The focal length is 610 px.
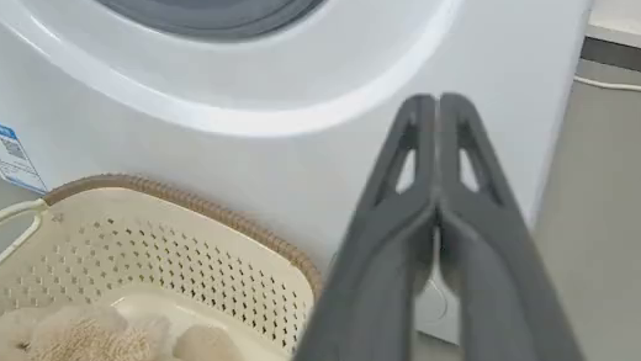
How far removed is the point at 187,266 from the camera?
65.0 cm

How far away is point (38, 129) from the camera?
25.78 inches

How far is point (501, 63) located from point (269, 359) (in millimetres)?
408

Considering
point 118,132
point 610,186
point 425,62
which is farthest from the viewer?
point 610,186

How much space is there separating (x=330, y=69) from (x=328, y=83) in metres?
0.013

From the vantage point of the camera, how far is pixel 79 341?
0.515 m

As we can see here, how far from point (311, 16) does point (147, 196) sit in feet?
0.904

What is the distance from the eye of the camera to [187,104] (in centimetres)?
53.1

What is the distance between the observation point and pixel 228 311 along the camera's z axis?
660 mm

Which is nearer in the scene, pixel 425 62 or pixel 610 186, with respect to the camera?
pixel 425 62

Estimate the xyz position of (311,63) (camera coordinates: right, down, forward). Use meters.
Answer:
(-0.008, -0.085, 0.438)

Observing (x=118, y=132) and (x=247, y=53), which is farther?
(x=118, y=132)

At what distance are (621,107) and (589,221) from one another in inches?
8.85

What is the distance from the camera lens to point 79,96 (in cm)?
57.3

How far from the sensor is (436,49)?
351 mm

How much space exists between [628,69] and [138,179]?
28.29 inches

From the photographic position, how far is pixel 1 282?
590 mm

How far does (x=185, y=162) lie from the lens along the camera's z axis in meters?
0.569

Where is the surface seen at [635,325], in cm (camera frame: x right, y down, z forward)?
(32.8, 15.5, 62.1)

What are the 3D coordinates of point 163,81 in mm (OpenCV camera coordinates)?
(-132, -85, 530)

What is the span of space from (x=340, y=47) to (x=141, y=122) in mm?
224

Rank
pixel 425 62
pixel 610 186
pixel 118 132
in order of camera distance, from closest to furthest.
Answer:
pixel 425 62 → pixel 118 132 → pixel 610 186
